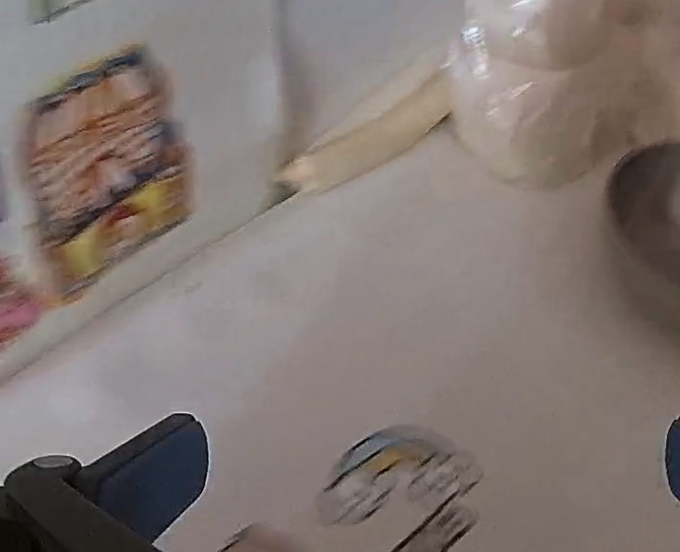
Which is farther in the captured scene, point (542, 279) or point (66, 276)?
point (542, 279)

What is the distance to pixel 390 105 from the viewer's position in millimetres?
393

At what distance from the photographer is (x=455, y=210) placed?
14.59 inches

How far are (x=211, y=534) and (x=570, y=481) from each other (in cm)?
13.9

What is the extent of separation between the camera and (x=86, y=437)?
0.901 ft

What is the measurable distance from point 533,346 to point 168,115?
19.1cm

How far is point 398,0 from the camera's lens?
1.210 ft

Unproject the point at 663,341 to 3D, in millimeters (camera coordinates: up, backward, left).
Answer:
(-32, -311, -151)

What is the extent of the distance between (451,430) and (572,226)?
0.478 ft

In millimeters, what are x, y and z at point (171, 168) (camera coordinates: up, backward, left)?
(47, -313, 76)

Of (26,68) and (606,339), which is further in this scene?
(606,339)

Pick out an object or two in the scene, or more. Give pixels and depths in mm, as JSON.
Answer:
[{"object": "white desk", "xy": [380, 296], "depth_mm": 331}]

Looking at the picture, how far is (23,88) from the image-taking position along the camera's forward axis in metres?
0.239

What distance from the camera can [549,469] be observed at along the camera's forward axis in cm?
26.7

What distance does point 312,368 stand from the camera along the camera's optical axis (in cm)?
30.3

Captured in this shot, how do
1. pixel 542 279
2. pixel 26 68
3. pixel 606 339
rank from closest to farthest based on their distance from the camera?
pixel 26 68, pixel 606 339, pixel 542 279

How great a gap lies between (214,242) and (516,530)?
19.6 cm

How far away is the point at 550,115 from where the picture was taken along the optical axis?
352 mm
